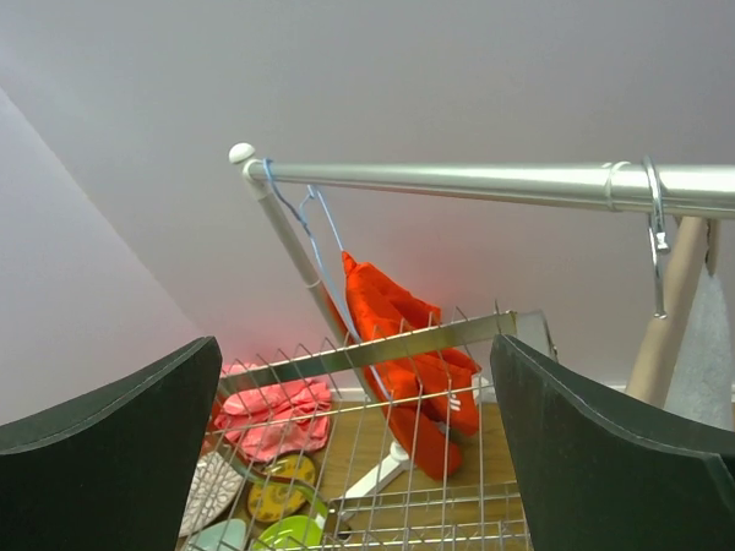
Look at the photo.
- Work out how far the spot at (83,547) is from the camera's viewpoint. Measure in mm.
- 80 mm
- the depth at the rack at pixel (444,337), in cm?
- 47.0 cm
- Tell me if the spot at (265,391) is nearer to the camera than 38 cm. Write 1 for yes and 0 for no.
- 0
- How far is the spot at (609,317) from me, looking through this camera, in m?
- 0.701 m
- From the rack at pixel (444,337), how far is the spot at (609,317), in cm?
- 36.5 cm
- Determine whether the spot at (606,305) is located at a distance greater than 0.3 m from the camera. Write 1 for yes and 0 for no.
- 1
